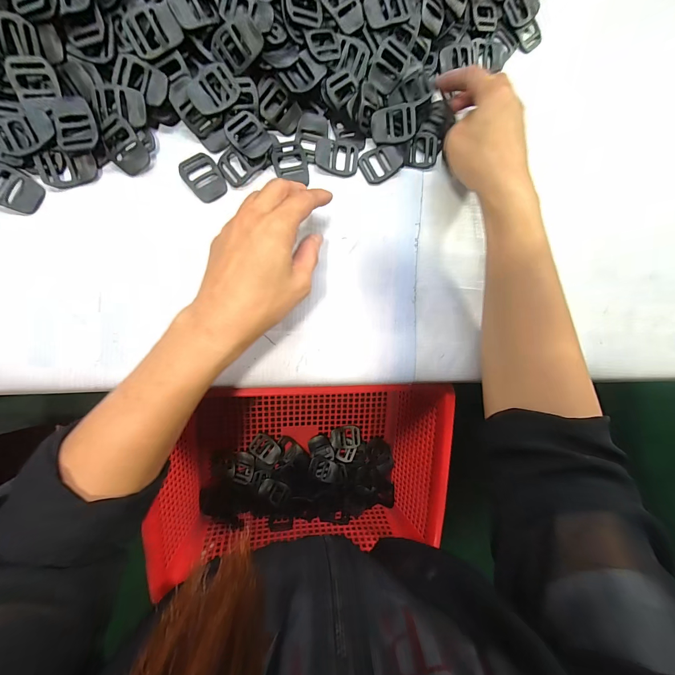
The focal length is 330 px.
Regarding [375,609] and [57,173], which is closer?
[375,609]

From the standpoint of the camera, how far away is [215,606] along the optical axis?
0.607 ft

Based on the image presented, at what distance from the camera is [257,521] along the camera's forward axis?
41.8 centimetres

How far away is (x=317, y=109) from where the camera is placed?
28.5cm

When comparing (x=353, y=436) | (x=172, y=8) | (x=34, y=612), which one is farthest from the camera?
(x=353, y=436)

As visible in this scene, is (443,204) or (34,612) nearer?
(34,612)

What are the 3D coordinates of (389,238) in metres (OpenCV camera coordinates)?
(0.047, -0.090, 0.298)

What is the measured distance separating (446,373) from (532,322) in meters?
0.09

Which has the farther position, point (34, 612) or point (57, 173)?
point (57, 173)

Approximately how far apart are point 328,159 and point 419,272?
0.426ft

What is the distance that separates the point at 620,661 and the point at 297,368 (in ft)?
0.80

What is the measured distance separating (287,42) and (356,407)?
0.37m

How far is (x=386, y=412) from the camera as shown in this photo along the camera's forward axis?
44.1cm

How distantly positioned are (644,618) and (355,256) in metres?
0.28

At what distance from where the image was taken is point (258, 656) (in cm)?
16.8

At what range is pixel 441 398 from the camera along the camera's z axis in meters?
0.34

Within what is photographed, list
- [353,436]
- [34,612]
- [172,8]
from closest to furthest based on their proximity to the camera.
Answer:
[34,612] < [172,8] < [353,436]

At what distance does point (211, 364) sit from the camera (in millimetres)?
200

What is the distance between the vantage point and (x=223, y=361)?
0.20 meters

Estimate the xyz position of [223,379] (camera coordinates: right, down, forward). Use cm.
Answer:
(-9.4, 3.5, 27.1)

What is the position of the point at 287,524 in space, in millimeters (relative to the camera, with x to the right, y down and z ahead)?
(-64, 235, 413)

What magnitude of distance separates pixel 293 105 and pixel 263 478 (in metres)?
0.40

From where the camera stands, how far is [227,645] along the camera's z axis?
0.17 m
